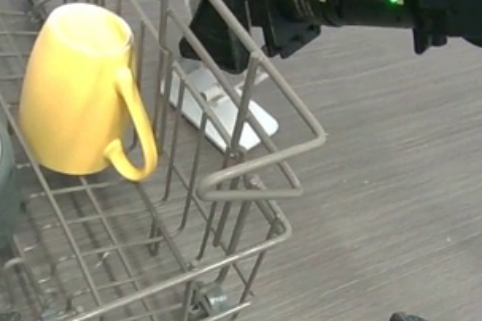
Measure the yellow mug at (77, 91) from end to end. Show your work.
Actual span: about 11.8 cm
Edge pixels: (60, 7), (95, 171)
Span in pixels = sqrt((95 - 60)^2 + (171 - 7)^2) = 168 px
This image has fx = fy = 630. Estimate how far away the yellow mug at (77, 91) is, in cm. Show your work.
Depth = focal length * actual span / span in pixels = 630 * 11.8 / 168 = 44.2 cm
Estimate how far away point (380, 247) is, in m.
0.547
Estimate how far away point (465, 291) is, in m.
0.539
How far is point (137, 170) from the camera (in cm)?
46.8
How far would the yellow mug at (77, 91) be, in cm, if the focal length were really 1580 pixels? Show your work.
Depth = focal length * actual span / span in pixels = 1580 * 11.8 / 168 = 111.0 cm
